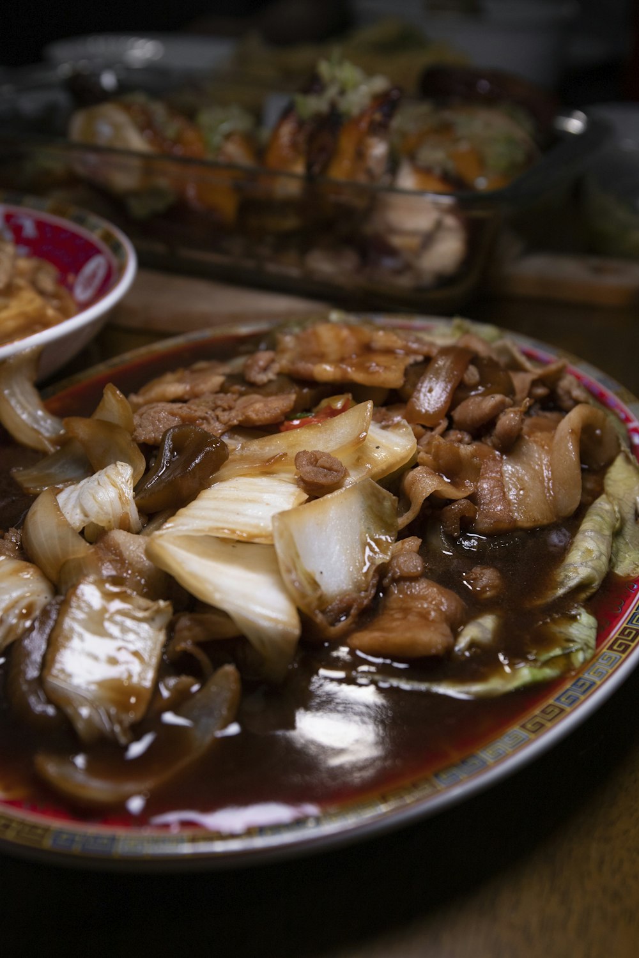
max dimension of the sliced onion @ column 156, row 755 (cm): 6.1
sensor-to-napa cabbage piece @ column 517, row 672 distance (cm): 40.4
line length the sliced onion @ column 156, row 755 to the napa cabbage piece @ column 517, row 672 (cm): 12.1
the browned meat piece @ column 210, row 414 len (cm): 6.6
